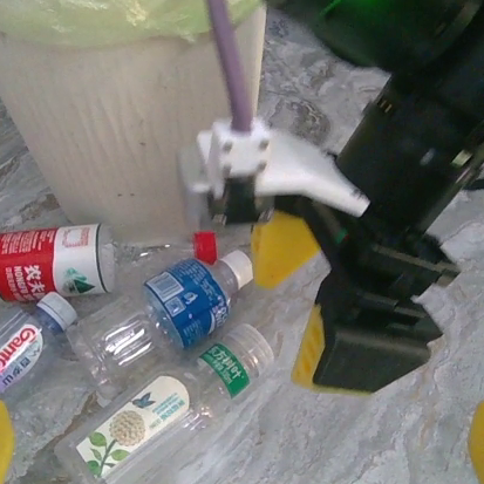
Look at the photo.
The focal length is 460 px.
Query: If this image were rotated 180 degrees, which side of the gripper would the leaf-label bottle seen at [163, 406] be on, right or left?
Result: right
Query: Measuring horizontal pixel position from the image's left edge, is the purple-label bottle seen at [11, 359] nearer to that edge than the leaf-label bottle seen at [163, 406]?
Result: yes
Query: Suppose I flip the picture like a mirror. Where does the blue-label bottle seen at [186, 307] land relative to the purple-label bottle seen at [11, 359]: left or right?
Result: left
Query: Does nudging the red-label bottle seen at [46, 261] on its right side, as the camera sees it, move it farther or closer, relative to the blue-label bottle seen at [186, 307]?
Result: farther
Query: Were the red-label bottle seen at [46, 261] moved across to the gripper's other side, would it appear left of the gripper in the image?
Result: no
